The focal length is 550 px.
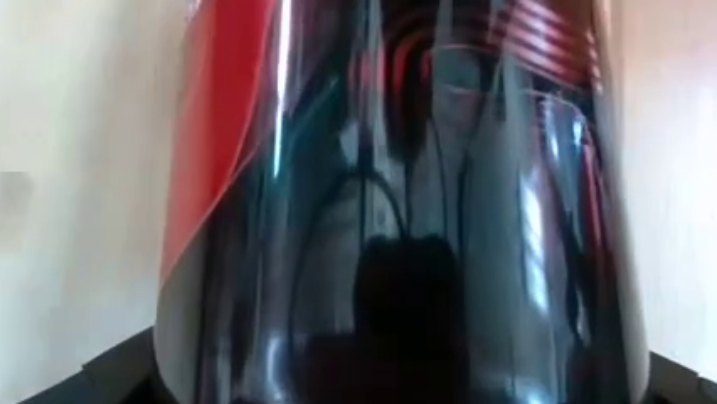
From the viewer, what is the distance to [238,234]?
0.064 m

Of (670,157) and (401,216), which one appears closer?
(401,216)

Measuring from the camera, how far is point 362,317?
0.196ft

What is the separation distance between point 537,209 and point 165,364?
50 millimetres

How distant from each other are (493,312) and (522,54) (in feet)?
0.104

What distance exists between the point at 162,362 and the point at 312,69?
0.042 m

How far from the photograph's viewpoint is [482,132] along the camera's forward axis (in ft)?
0.216

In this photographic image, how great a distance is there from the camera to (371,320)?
0.196 ft

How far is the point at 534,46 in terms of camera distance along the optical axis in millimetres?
70

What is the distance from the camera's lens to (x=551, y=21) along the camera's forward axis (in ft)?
0.237

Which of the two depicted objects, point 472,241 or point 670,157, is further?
point 670,157

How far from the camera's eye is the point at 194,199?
0.068 meters

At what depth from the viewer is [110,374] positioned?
7.0cm

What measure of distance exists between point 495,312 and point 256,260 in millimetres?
28

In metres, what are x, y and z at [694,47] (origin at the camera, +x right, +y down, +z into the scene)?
(0.090, -0.041, 0.155)

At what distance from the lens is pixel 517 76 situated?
69 millimetres

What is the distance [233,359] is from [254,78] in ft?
0.112

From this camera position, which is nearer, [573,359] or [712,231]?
[573,359]

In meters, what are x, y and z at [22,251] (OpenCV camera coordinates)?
(-0.075, 0.011, 0.115)

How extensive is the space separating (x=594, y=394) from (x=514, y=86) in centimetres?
3.8

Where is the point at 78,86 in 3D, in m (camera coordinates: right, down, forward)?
(-0.067, -0.028, 0.128)
